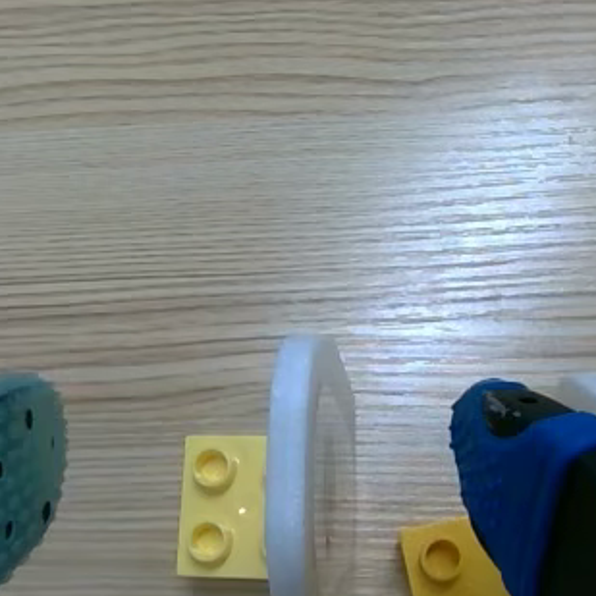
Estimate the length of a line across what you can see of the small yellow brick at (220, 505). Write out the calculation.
Real span ≈ 3.2 cm
Opposite edges: (220, 436), (220, 577)
Apparent span = 577 − 436 = 141 px
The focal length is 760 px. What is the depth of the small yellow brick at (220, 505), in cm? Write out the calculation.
Distance = focal length × real span / apparent span = 760 × 3.2 / 141 = 17.2 cm
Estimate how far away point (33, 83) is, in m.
0.231
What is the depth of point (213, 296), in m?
0.211
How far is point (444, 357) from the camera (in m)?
0.204
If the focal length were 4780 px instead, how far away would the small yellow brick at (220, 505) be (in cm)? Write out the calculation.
Distance = focal length × real span / apparent span = 4780 × 3.2 / 141 = 108.5 cm
